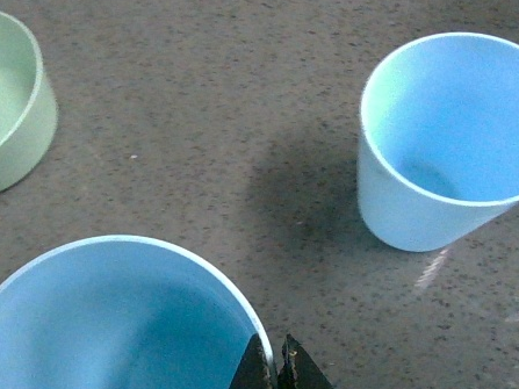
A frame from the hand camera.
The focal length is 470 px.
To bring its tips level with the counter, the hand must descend 5.2 inches.
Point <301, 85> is 0.0 inches above the counter.
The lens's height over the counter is 9.3 inches.
